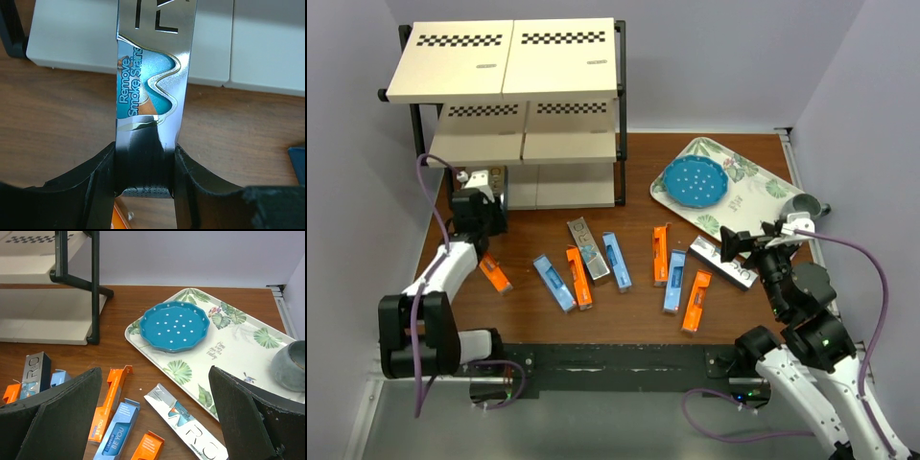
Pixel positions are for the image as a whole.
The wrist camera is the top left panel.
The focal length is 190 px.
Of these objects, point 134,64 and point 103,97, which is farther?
point 103,97

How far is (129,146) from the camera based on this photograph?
4.65 inches

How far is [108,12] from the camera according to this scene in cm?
21.2

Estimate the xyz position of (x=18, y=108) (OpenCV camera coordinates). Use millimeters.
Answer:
(-167, -9, 223)

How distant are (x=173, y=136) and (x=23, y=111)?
20.2 cm

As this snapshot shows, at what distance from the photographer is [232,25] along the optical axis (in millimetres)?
220

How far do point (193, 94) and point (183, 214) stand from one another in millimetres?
168

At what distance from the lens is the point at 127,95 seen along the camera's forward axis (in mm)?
113

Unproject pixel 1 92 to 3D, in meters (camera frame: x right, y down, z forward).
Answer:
(-0.187, -0.029, 0.223)

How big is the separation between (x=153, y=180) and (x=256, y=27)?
0.217 meters

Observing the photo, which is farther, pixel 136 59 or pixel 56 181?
pixel 136 59

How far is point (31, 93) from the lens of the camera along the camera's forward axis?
0.739 feet

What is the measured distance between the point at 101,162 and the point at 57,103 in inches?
6.31

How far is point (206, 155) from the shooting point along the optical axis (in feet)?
0.758

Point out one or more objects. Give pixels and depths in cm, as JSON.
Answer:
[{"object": "silver-grey toothpaste carton", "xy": [153, 71], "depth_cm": 11.1}]

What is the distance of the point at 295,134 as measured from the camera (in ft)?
0.786

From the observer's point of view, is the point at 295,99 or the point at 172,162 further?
the point at 295,99

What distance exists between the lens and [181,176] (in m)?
0.094
